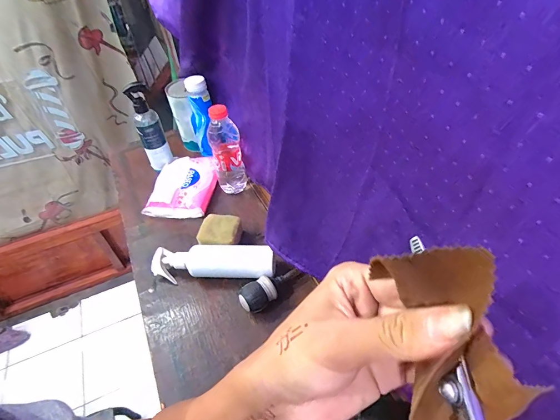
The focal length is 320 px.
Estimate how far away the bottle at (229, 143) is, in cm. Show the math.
Endpoints: (215, 104), (237, 193)
True span ≈ 17.5 cm
Span in pixels = √((237 − 215)² + (193 − 104)²) = 92 px
Depth = focal length × true span / span in pixels = 320 × 17.5 / 92 = 60.9 cm
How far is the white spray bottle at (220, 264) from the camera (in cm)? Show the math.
Endpoints: (150, 267), (273, 258)
True span ≈ 19.5 cm
Span in pixels = √((273 − 150)² + (267 − 258)²) = 123 px
Depth = focal length × true span / span in pixels = 320 × 19.5 / 123 = 50.7 cm
